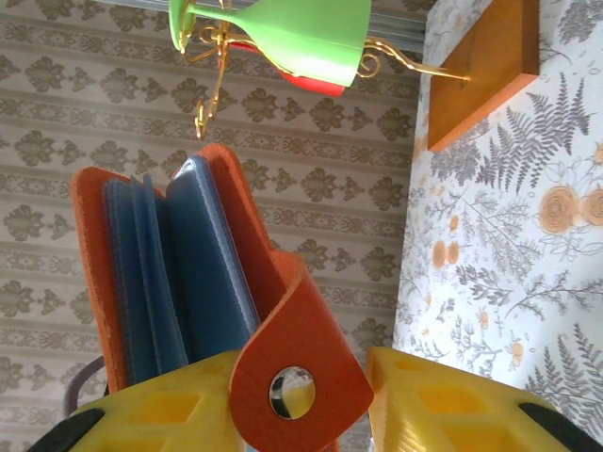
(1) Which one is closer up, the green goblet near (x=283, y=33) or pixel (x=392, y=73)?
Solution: The green goblet near (x=283, y=33)
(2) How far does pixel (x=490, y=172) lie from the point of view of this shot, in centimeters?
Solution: 40.7 centimeters
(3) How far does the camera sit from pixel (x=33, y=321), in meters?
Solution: 0.682 meters
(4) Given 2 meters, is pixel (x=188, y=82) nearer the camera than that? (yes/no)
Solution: Yes
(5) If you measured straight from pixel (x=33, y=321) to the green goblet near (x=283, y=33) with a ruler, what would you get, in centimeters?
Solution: 70.1 centimeters
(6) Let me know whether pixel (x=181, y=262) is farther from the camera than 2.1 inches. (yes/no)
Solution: Yes
